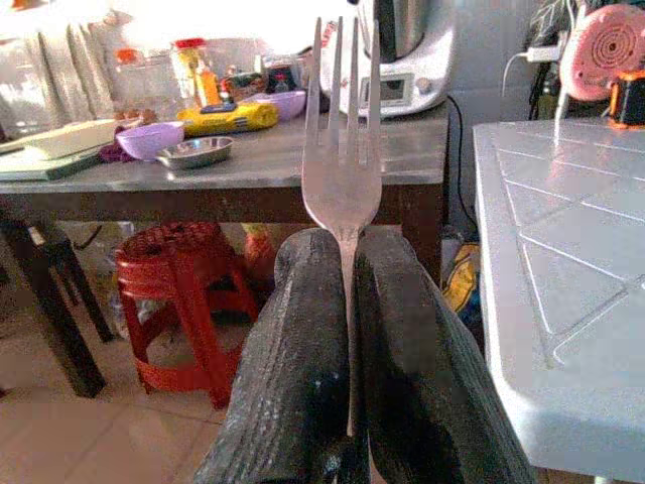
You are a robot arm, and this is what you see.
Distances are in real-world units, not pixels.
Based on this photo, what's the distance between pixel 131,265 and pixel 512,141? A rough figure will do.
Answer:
Roughly 89 centimetres.
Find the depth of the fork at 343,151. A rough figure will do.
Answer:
Roughly 13 centimetres.
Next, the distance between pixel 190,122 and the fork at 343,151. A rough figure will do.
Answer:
Roughly 98 centimetres.
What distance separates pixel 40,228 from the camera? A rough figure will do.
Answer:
Roughly 125 centimetres.
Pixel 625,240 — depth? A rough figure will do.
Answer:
Roughly 34 centimetres.
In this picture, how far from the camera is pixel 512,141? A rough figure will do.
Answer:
Roughly 68 centimetres.
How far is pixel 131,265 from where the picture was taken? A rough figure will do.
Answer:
Roughly 101 centimetres.
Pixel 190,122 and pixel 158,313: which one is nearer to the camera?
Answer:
Pixel 190,122.
